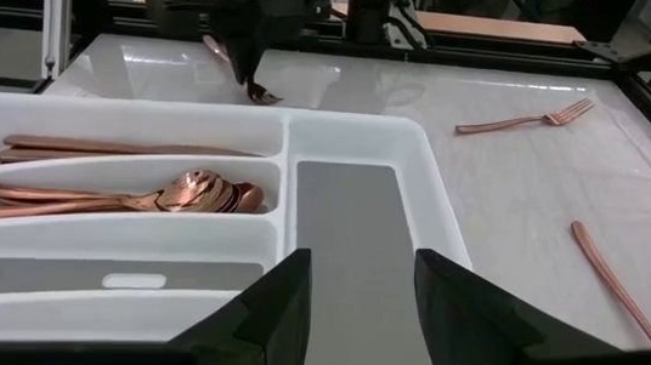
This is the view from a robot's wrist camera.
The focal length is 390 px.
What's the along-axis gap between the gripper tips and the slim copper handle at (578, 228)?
219mm
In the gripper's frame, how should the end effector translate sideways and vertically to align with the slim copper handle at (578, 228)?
Right by 213mm and down by 94mm
